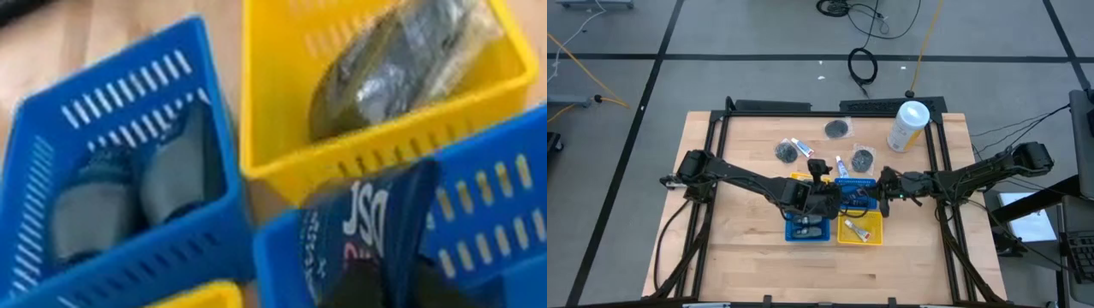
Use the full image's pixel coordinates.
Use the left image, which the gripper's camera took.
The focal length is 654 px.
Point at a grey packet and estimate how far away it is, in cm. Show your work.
Position in the image: (398, 53)
Opposite edges: (310, 128), (485, 4)
Span in the image = sqrt((485 - 310)**2 + (128 - 4)**2) = 214 px
Actual span ~ 9.8 cm
Depth = focal length * actual span / span in the image = 654 * 9.8 / 214 = 29.9 cm
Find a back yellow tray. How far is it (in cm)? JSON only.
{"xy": [495, 37], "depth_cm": 23.8}
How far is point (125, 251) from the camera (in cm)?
23.7
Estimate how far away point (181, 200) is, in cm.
26.6
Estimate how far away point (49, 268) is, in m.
0.291
